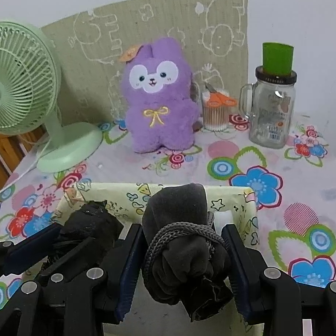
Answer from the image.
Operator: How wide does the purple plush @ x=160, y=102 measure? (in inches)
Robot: 4.8 in
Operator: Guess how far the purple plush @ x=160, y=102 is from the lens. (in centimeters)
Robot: 37.0 cm
